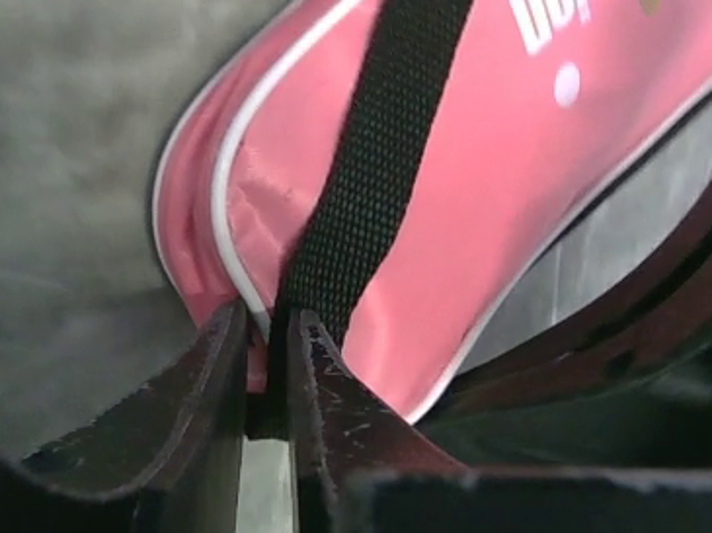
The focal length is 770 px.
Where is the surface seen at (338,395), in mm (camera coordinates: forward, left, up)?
(98, 2, -16)

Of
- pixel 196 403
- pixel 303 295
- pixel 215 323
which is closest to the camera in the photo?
pixel 196 403

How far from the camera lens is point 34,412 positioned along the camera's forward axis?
148 millimetres

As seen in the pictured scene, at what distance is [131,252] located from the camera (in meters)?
0.154

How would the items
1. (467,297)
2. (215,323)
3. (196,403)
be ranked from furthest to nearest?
(467,297) > (215,323) > (196,403)

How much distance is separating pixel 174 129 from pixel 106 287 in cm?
3.5

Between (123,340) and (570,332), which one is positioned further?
(570,332)

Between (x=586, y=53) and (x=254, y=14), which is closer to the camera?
(x=254, y=14)

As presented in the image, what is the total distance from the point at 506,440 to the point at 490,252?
1.74 inches

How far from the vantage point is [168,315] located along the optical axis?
0.165 meters

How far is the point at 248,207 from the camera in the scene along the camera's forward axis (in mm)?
153

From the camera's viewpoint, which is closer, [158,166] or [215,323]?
[215,323]

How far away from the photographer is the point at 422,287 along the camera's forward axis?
17.0cm

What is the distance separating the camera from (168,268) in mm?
156

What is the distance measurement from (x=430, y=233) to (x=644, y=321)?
0.161 feet

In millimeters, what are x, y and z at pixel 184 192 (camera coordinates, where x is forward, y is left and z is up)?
(150, 34, 15)

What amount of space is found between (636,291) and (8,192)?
5.32 inches

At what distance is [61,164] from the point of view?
139mm

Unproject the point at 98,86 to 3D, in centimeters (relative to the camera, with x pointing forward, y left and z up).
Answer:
(14.0, 4.9, 3.4)

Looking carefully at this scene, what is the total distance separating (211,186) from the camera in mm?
146

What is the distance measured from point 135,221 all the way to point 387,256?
0.053 meters

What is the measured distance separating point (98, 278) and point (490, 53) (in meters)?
0.101

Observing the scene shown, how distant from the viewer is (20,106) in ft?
0.429
